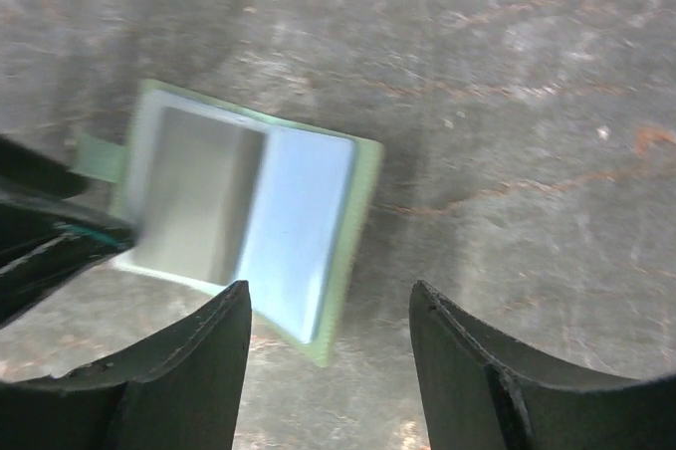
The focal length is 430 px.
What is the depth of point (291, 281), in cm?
21.9
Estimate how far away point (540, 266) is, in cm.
21.5
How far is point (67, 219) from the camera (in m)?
0.184
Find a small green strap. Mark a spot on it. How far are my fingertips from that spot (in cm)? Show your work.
Where the fingertips would meet: pixel (329, 288), depth ≈ 15.0 cm
Small green strap: pixel (100, 154), depth ≈ 24.9 cm
Forward = object depth − fingertip depth = 24.9 − 15.0 = 9.9 cm
Right of the fingertips ≈ -13.5 cm
Down from the fingertips ≈ -6.7 cm
Straight-line distance = √(forward² + right² + down²) = √(9.9² + (-13.5)² + (-6.7)²) = 18.0 cm
